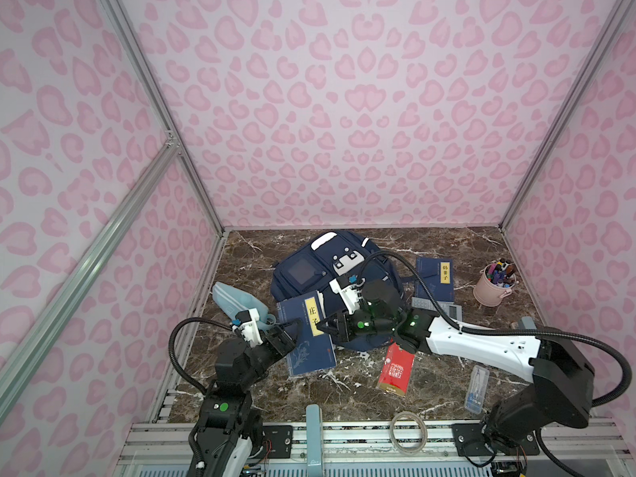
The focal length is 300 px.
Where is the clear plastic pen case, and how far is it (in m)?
(476, 394), 0.807 m
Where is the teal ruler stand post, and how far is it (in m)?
(314, 414), 0.740 m
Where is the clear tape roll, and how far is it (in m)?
(425, 432), 0.742 m
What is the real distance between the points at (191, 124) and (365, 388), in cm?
95.4
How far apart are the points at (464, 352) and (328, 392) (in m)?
0.451
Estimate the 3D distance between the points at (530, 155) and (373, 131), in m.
0.552
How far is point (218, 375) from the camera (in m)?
0.580
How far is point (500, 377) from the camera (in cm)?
85.2
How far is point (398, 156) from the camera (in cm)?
103.3
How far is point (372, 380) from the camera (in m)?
0.850
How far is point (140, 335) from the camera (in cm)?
81.8
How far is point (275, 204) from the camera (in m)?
1.181
